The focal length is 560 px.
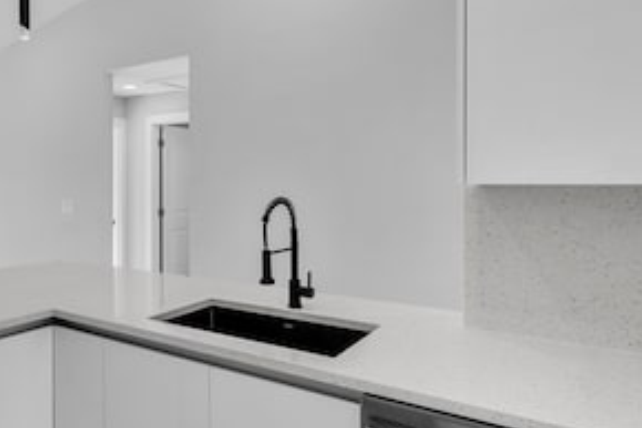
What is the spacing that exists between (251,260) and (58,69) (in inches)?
103

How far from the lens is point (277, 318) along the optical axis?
194cm

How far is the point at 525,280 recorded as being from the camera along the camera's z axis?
1778 millimetres

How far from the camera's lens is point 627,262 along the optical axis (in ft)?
5.46

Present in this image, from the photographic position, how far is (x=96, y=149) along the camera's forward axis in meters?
4.58

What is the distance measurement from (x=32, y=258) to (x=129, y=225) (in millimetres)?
1137

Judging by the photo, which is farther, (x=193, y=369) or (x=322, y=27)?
(x=322, y=27)

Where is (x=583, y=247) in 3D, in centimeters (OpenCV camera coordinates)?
(67, 8, 171)

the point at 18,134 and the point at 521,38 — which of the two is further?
the point at 18,134

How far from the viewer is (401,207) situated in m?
3.49

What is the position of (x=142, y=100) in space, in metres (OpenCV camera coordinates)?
(-1.95, -1.23, 5.77)

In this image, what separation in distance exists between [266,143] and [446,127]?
116 cm

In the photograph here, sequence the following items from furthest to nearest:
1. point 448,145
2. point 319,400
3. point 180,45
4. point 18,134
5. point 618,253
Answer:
1. point 18,134
2. point 180,45
3. point 448,145
4. point 618,253
5. point 319,400

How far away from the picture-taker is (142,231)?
5.86 meters

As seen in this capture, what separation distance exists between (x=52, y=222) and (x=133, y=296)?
10.9ft

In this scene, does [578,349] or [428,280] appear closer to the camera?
[578,349]

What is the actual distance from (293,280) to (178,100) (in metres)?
4.21

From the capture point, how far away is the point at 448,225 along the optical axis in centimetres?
340

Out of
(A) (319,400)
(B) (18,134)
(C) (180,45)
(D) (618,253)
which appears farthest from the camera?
(B) (18,134)

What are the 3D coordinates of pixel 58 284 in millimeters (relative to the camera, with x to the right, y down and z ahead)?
(-1112, 300, 2217)

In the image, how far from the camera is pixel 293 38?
3714 mm

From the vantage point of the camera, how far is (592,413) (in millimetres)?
1232

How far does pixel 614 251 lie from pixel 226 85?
2874mm
